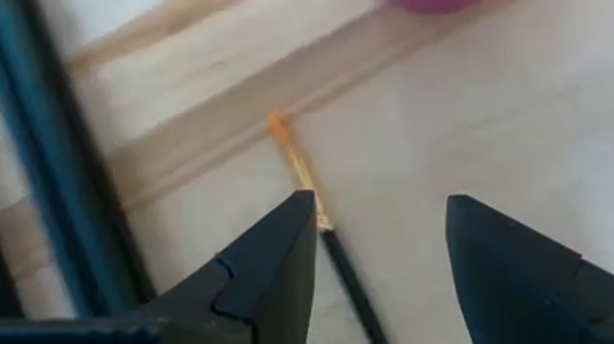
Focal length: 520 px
<question>What's the approach-axis offset to the thin dark paintbrush at x=327, y=236 from the fingertips (cm)? Format: JSON</question>
<answer>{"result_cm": 5.9}</answer>
<question>Identify whether the thin dark paintbrush at x=327, y=236 is left or right of the gripper in the image. Format: JSON</question>
<answer>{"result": "left"}</answer>
<question>Tell me the up/down offset of the thin dark paintbrush at x=327, y=236 relative to the end effector's line of sight in the wrist image. I need it in cm. Format: JSON Positive means up.</question>
<answer>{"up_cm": -4.3}</answer>
